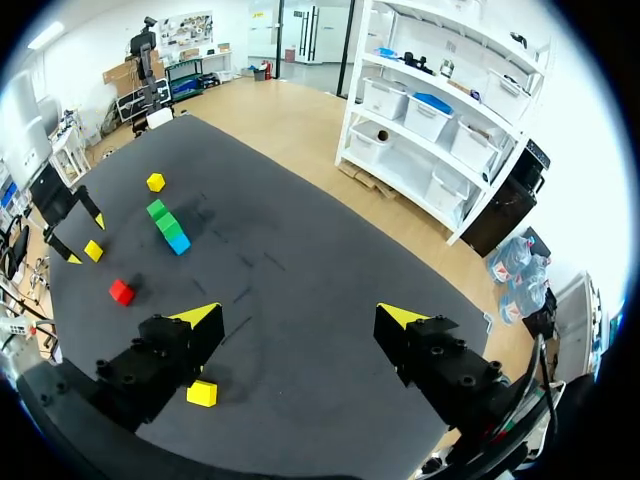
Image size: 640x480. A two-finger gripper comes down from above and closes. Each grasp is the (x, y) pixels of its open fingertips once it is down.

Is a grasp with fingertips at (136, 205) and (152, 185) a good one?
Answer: No

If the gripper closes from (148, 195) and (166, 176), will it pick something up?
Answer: Yes

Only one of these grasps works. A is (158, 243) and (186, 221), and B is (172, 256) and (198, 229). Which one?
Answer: A

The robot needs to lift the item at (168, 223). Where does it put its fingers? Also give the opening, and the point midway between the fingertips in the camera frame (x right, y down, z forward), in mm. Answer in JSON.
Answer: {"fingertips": [[162, 243], [185, 225]], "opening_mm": 52, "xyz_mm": [-221, 2, 301]}

